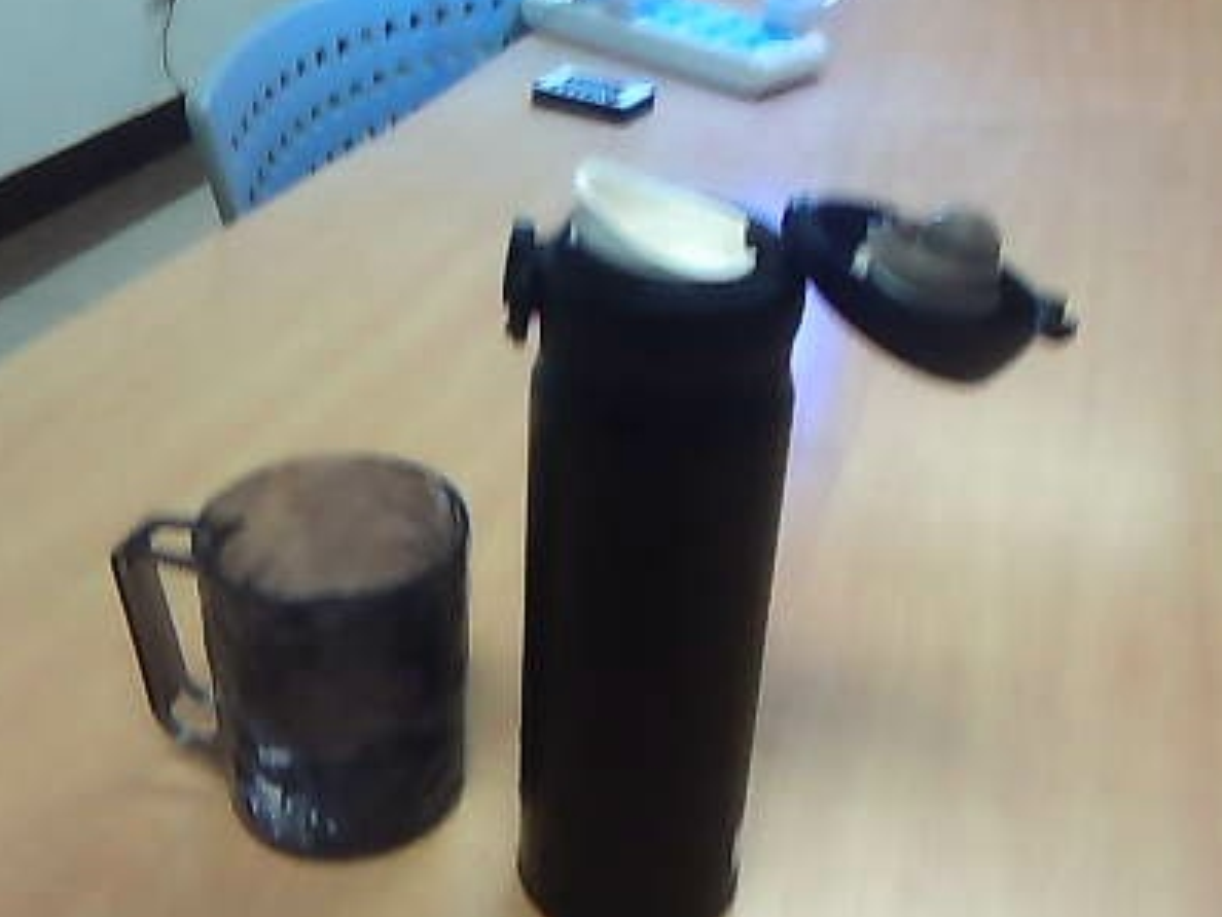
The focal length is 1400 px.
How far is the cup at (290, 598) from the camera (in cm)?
40.7
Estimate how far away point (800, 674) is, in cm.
49.8
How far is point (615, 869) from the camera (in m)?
0.376
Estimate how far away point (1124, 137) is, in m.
1.065
